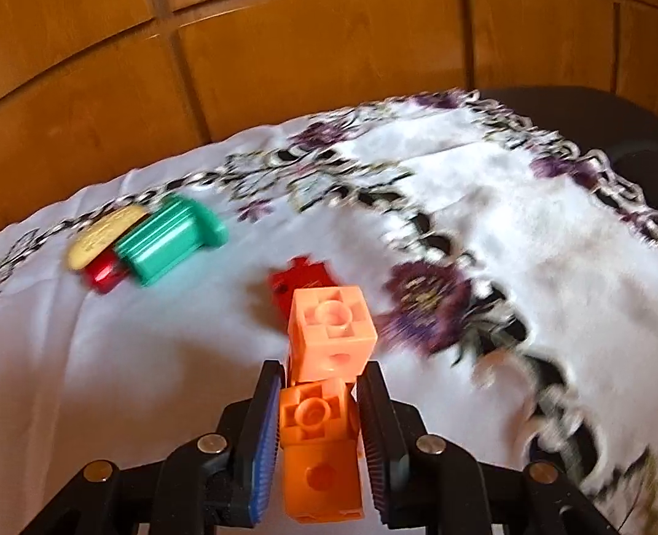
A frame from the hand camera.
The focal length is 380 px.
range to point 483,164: 275 millimeters
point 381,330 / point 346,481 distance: 89 millimeters
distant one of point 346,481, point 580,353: Point 580,353
